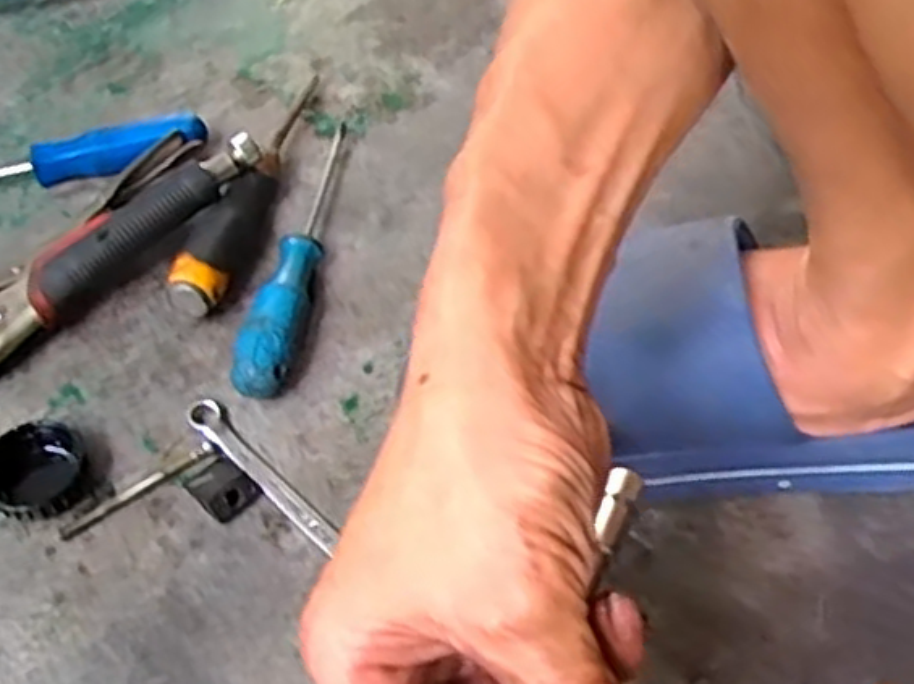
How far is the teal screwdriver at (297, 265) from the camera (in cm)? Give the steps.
Edge pixels: (346, 124), (245, 396)
Physical span across the view ≈ 15.1 cm
Span in the image = √((346 - 245)² + (396 - 124)²) = 290 px
Focal length ≈ 1000 px
Distance = focal length · physical span / span in the image = 1000 · 15.1 / 290 = 52.1 cm
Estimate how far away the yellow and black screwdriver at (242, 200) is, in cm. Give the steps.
Edge pixels: (317, 74), (180, 310)
Physical span across the view ≈ 15.1 cm
Span in the image = √((317 - 180)² + (310 - 74)²) = 273 px
Distance = focal length · physical span / span in the image = 1000 · 15.1 / 273 = 55.3 cm
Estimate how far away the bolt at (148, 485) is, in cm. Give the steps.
Edge pixels: (58, 535), (214, 445)
Physical span across the view ≈ 7.9 cm
Span in the image = √((214 - 58)² + (535 - 445)²) = 180 px
Distance = focal length · physical span / span in the image = 1000 · 7.9 / 180 = 43.9 cm
